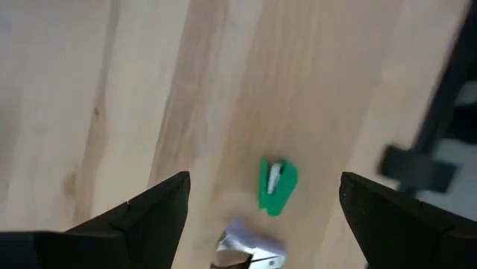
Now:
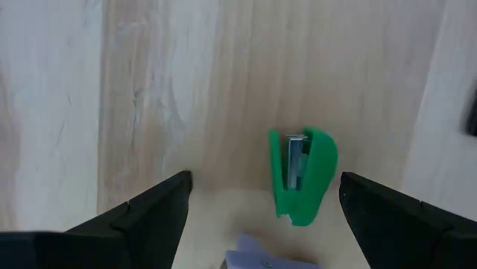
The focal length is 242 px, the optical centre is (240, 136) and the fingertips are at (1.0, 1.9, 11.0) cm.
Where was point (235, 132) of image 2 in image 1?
[241, 153]
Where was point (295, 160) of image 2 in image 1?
[274, 175]
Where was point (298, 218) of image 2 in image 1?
[272, 211]
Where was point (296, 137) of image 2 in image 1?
[276, 164]
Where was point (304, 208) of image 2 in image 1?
[276, 204]
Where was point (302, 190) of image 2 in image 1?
[276, 194]
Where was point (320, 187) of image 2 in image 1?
[286, 193]
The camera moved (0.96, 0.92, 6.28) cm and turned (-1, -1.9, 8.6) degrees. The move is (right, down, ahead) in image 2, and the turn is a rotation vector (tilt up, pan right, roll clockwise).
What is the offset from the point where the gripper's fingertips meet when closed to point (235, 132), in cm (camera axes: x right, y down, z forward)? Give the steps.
Match in image 1: (241, 153)
Lens distortion: small
Corrected for the turn = (241, 153) rotated by (1, 1.9, -8.6) degrees = (251, 148)
Shift in x = 251 − 235 = 16 px
Pixels from centre = 251 − 240 = 11 px
Depth = (focal length × move right − pixels from centre × move ahead) ÷ shift = (242 × 0.96 − 11 × 6.28) ÷ 16 = (232.32 − 69.08) ÷ 16 = 163.24 ÷ 16 = 10.2 cm
Right of the camera = (x − centre x) × depth ÷ focal length = (235 − 240) × 10.2 ÷ 242 = -0.2 cm
Down from the camera = (y − centre y) × depth ÷ focal length = (132 − 136) × 10.2 ÷ 242 = -0.2 cm
From the fingertips = (right, down, depth) − fingertips = (-0.2, -0.2, 10.2) − (1.0, 1.9, 11.0) = (-1.2, -2.1, -0.8) cm
Between the fingers? no
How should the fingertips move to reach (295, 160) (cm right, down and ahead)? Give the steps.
Match in image 1: (274, 175)
Lens distortion: small
Corrected for the turn = (274, 175) rotated by (1, 1.9, -8.6) degrees = (287, 165)
Shift in x = 287 − 295 = -8 px, too small to triangulate
Depth ≈ 9.2 cm
Right of the camera = (x − centre x) × depth ÷ focal length = (295 − 240) × 9.2 ÷ 242 = 2.1 cm
Down from the camera = (y − centre y) × depth ÷ focal length = (160 − 136) × 9.2 ÷ 242 = 0.9 cm
From the fingertips = (right, down, depth) − fingertips = (2.1, 0.9, 9.2) − (1.0, 1.9, 11.0) = (1.1, -1.0, -1.8) cm
Between the fingers? maybe
